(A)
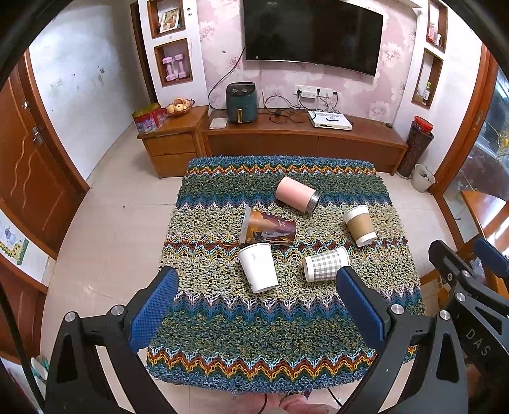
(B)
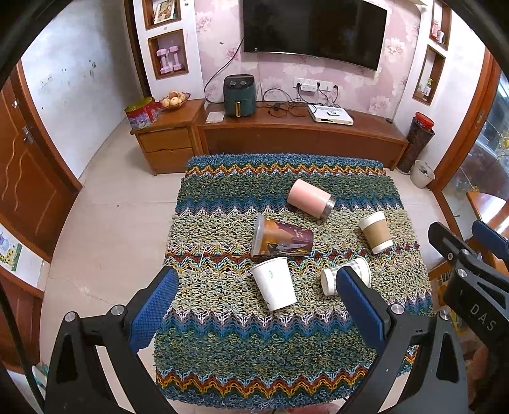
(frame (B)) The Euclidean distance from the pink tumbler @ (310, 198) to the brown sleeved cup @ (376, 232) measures 7 in.
